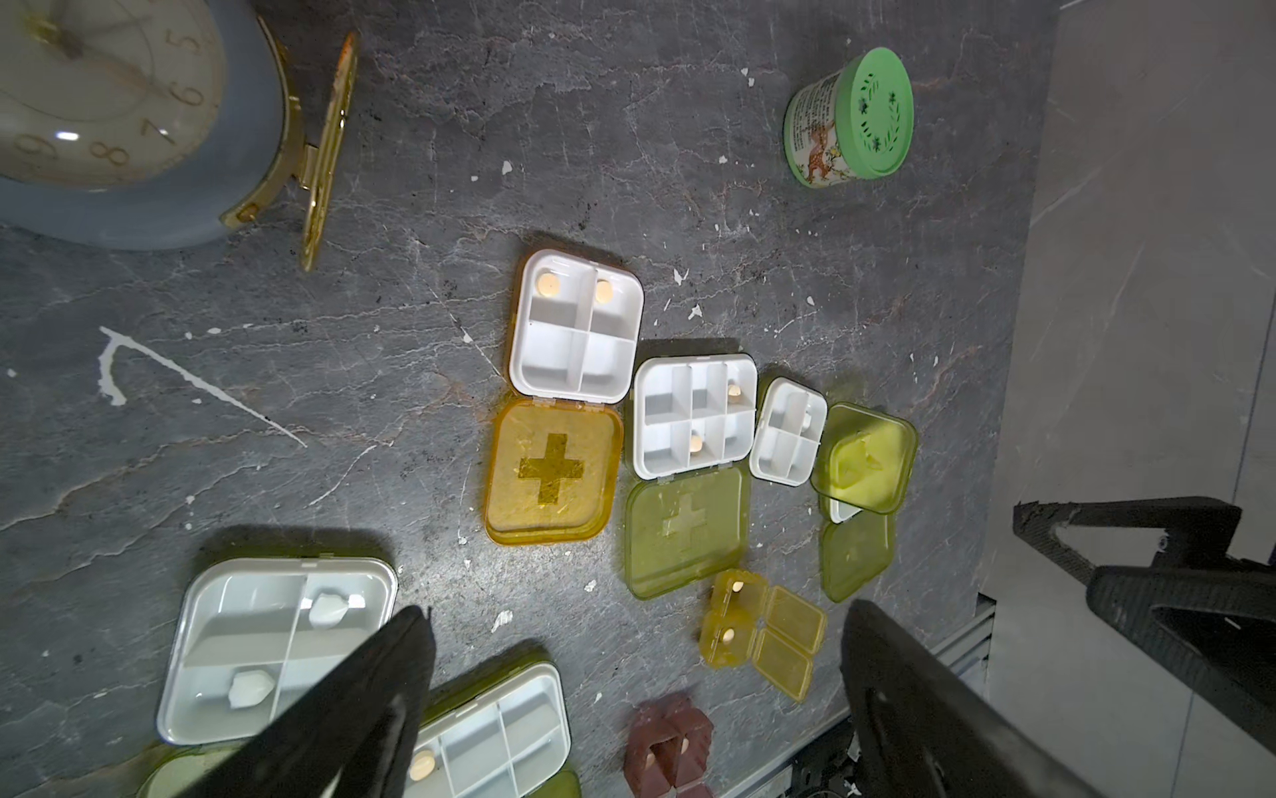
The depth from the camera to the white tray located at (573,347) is 22.0 cm.
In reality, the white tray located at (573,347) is 6.4 cm wide.
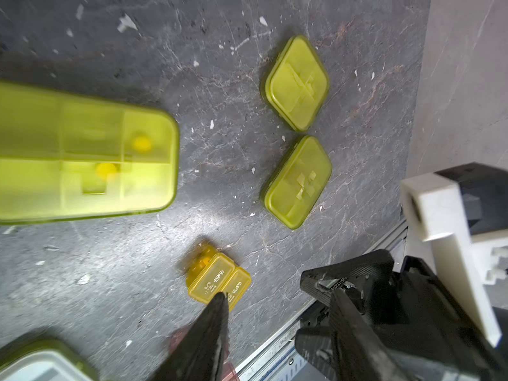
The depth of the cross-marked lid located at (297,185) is 24.5 cm.
